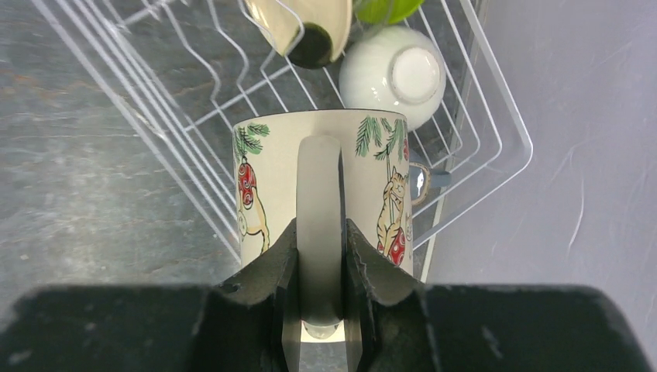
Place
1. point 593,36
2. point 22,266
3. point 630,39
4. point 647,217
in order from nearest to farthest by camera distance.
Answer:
1. point 647,217
2. point 630,39
3. point 593,36
4. point 22,266

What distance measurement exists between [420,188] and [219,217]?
22.8 centimetres

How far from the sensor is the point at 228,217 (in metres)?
0.393

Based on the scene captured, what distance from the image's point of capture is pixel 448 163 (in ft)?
1.492

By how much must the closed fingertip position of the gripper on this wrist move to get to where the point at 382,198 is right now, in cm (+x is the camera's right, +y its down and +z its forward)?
(2.8, -1.2, 1.1)

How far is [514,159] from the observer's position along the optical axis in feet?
1.271

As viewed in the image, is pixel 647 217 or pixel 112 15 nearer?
pixel 647 217

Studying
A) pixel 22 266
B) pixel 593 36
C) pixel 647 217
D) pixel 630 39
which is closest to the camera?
pixel 647 217

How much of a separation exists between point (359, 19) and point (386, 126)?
9.49 inches

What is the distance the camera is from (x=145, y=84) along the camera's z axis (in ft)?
1.138

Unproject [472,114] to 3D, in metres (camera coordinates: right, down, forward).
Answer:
(0.195, -0.097, 0.447)

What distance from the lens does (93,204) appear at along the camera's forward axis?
0.354 metres

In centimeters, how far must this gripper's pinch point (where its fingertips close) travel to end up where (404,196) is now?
4.9

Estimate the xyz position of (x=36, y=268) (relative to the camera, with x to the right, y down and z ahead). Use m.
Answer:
(-0.307, 0.086, 0.350)

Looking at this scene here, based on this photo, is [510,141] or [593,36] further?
[510,141]

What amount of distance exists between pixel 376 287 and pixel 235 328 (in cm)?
4.0

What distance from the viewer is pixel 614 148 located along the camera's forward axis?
0.291m

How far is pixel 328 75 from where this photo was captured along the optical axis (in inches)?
15.41

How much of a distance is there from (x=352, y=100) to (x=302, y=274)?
0.276 meters

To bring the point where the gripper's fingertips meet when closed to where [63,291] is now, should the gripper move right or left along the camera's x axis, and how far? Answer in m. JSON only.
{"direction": "left", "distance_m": 0.026}

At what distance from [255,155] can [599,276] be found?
31.4 centimetres

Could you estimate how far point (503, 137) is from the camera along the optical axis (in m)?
0.404

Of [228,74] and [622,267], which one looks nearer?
[622,267]

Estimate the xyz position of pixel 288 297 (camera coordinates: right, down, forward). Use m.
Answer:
(-0.007, 0.022, 0.065)

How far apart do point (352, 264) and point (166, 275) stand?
0.360 m

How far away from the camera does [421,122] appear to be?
36.0cm

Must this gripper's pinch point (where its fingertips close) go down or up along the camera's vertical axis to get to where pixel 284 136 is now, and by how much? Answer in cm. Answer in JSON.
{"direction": "up", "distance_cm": 4.0}
